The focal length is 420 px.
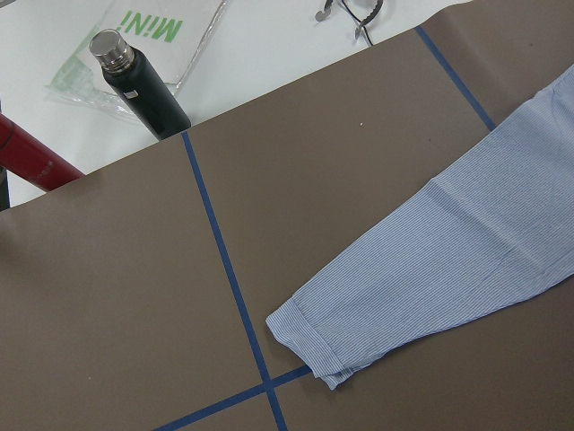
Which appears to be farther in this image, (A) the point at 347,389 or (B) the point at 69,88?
(B) the point at 69,88

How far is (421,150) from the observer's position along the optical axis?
56.9cm

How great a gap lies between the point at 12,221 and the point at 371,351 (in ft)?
1.90

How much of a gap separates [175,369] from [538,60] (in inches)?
25.46

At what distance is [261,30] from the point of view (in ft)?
2.76

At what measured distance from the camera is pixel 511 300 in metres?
0.48

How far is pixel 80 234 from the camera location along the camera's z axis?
0.62m

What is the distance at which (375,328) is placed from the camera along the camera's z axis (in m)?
0.49

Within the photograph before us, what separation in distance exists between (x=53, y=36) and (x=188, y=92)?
0.41 m

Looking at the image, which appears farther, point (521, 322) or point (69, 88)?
point (69, 88)

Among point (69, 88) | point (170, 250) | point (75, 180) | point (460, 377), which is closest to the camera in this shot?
point (460, 377)

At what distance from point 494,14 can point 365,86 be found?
225 millimetres

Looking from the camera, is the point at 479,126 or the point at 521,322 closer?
the point at 521,322

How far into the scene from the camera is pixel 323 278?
20.82 inches

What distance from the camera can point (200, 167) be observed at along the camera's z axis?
2.058ft

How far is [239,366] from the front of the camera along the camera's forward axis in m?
0.51

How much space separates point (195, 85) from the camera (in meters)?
0.82

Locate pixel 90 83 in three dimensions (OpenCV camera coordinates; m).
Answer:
(-0.415, -0.284, 0.877)

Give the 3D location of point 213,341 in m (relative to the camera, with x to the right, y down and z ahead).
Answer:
(-0.093, 0.156, 0.527)

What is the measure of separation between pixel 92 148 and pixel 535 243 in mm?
760

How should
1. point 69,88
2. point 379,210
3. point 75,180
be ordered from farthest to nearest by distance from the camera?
point 69,88
point 75,180
point 379,210

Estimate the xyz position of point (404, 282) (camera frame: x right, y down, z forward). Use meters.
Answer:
(0.142, 0.078, 0.508)

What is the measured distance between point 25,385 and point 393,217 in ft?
1.75
